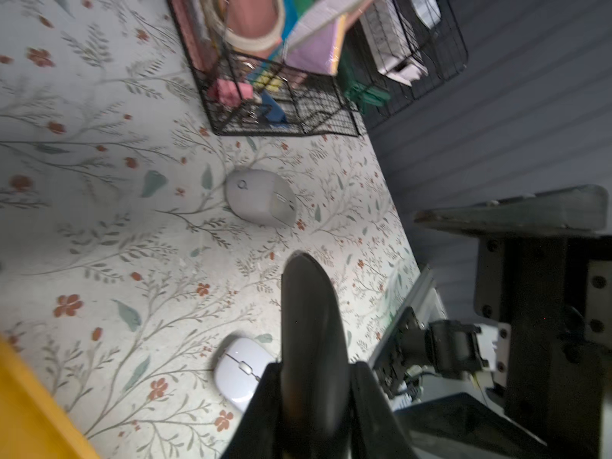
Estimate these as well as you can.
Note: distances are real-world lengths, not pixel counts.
Query: What's the as-the-crow-flies distance from the spot at pixel column 226, row 417 to the spot at pixel column 243, row 355?
Result: Around 6 centimeters.
Query: Guess how far the spot at pixel column 226, row 417 is from the lens.
Result: Around 26 centimeters.
Query: What is the distance between the camera and the spot at pixel column 371, row 18?
Result: Around 38 centimeters.
Query: How far does the spot at pixel column 15, row 274 lie from the point of view of this shot?
Result: Around 19 centimeters.
Query: the depth at the spot at pixel column 243, row 355?
Result: Around 27 centimeters.
